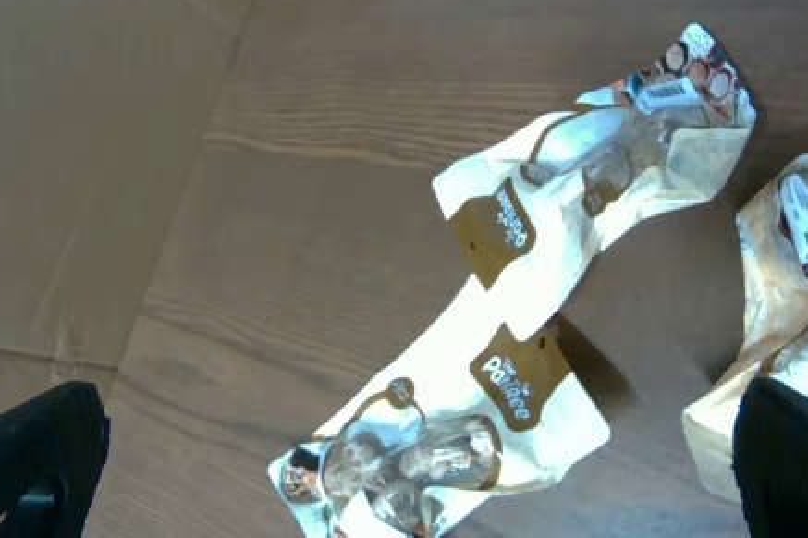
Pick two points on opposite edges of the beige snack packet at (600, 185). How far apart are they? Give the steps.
True size ≈ 20.7 cm
Edges: (470, 262), (748, 100)
Size in pixels = √((748 - 470)² + (262 - 100)²) = 322 px
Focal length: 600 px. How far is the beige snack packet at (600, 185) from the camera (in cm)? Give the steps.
Distance from the camera = focal length × true size / size in pixels = 600 × 20.7 / 322 = 38.6 cm
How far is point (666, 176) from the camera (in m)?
0.378
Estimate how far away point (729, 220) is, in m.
0.383
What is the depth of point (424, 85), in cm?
54.0
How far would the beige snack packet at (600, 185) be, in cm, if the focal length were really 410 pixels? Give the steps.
Distance from the camera = focal length × true size / size in pixels = 410 × 20.7 / 322 = 26.4 cm
